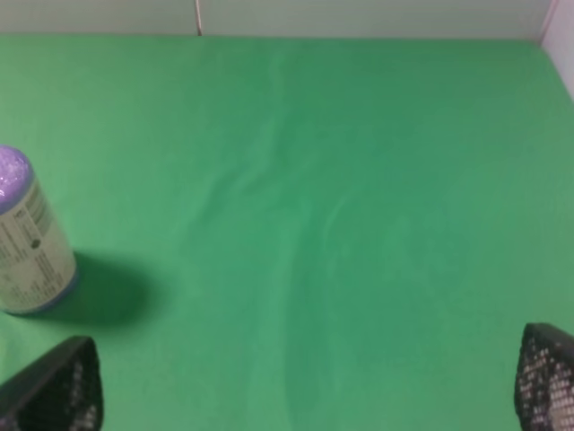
The point at (x=371, y=130) is at a depth of 54.7 centimeters.
The point at (x=339, y=24) lies at roughly 64.2 centimeters from the camera.
Between the point at (x=351, y=136) and the point at (x=526, y=398), the nearer to the camera turns out to be the point at (x=526, y=398).
A string stretched from the point at (x=371, y=130) to the point at (x=351, y=136) would measure 2.4 centimeters.
Looking through the camera, the point at (x=333, y=401) is about 36.2 centimeters away.
The scene depth at the point at (x=565, y=415) is 10.5 centimeters.
